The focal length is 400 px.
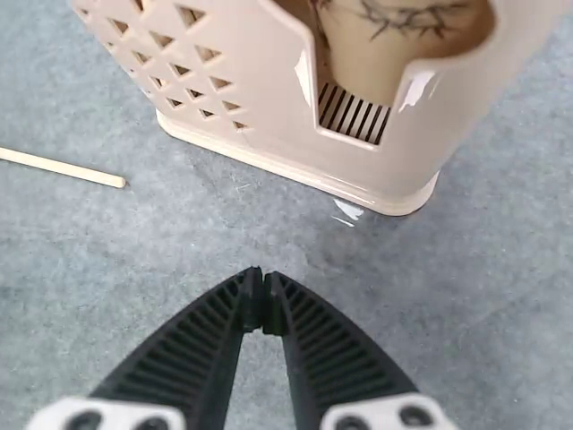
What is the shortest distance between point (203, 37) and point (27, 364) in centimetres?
16.9

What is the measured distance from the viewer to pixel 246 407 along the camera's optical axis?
0.174m

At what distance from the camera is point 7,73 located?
0.772 ft

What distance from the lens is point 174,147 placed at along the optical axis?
0.213 meters

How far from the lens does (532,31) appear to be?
8.1 centimetres

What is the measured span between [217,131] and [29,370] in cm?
13.9

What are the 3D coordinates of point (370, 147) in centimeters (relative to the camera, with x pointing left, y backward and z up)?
(-2.6, -14.1, 2.4)

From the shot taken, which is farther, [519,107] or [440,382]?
[519,107]

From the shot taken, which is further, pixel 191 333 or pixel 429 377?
pixel 429 377

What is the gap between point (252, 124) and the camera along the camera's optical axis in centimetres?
16.3

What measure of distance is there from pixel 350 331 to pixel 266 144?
4.00 inches

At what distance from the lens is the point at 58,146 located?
0.716 feet

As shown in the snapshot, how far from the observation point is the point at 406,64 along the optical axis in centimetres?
9.9

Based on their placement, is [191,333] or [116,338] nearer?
[191,333]

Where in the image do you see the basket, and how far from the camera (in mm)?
[269, 108], 143 mm

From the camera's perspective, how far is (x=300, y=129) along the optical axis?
150 millimetres

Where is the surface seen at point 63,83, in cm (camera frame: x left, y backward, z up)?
(13.2, -23.0, 7.5)

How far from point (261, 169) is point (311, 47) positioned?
0.107 m
